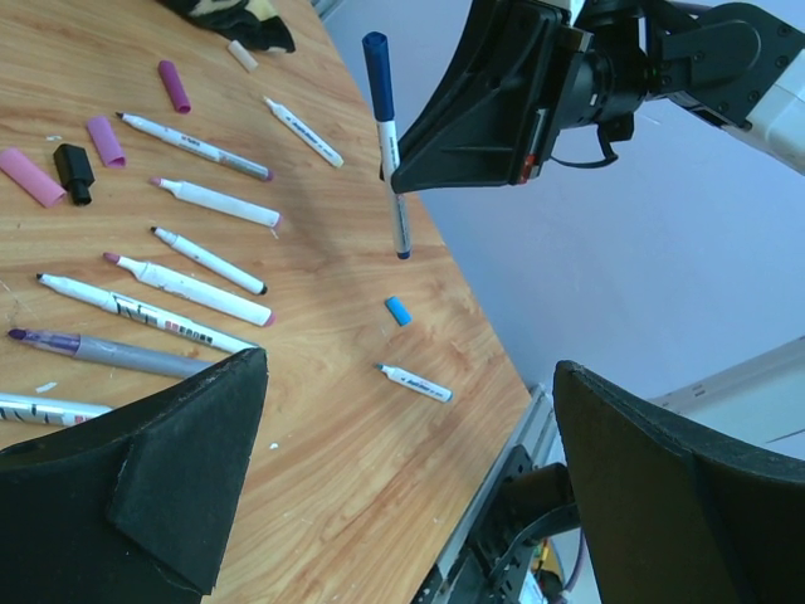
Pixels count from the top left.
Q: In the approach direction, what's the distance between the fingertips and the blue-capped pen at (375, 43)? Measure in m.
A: 0.16 meters in the pointing direction.
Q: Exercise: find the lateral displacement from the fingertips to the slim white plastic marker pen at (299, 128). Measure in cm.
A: Should be 12 centimeters left.
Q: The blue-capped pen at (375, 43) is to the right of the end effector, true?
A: no
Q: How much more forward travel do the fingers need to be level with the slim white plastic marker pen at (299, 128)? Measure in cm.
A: Close to 39 centimeters.
